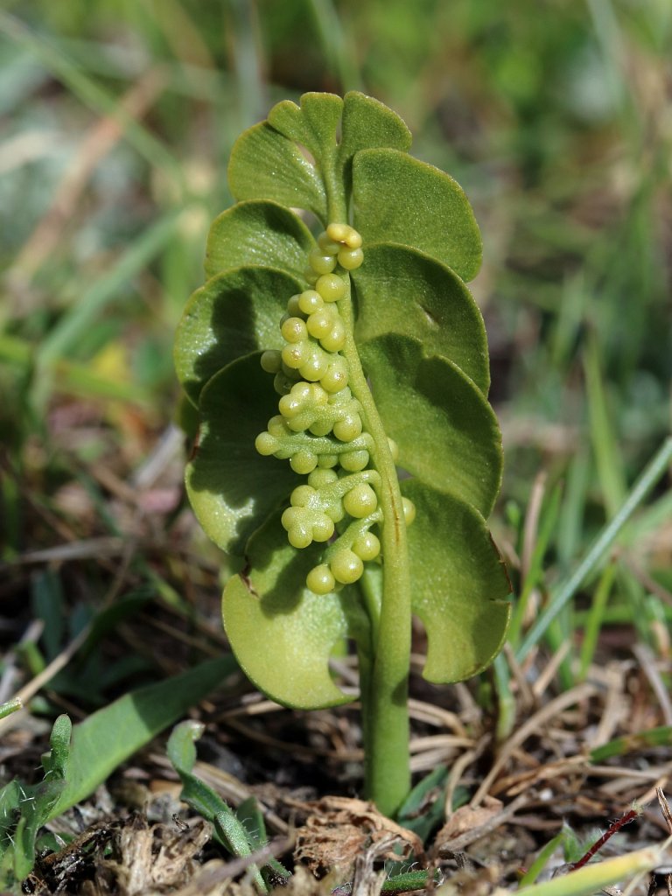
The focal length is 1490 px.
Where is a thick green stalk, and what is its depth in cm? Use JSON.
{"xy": [395, 589], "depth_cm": 14.2}
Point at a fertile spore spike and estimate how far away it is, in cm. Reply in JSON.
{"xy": [325, 419], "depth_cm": 13.6}
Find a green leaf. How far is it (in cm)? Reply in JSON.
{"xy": [455, 584], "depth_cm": 14.6}
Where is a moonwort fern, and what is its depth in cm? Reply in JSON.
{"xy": [347, 420], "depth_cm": 13.7}
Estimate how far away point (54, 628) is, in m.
0.19
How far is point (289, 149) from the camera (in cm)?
13.8
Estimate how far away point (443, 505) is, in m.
0.14
